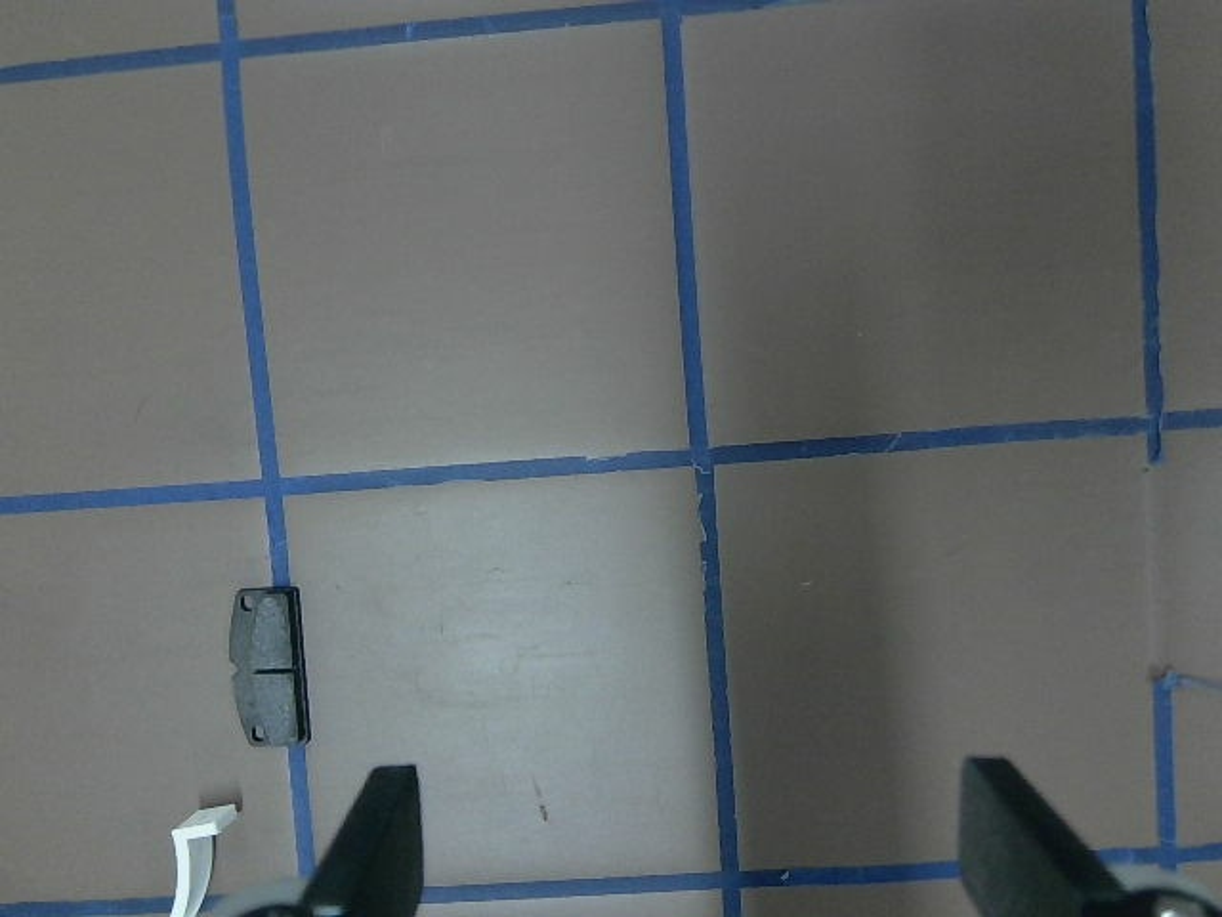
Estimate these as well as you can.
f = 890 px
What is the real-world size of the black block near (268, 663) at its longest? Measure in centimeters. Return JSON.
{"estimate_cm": 8.9}
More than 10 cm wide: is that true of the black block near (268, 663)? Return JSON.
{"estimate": false}
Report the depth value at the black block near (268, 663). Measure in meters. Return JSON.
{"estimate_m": 0.491}
